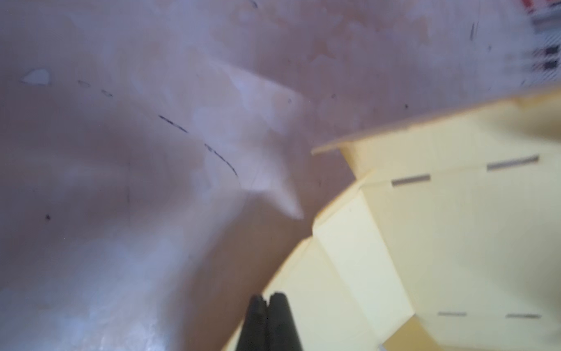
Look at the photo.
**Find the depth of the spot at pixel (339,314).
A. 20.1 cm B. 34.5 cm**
A. 20.1 cm

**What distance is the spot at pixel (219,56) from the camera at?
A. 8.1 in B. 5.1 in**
B. 5.1 in

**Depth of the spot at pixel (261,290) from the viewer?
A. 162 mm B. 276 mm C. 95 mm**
A. 162 mm

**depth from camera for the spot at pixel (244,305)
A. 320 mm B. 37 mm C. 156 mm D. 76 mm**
C. 156 mm

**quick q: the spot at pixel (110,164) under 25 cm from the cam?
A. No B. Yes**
B. Yes

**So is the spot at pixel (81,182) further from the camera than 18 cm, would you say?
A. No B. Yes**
A. No

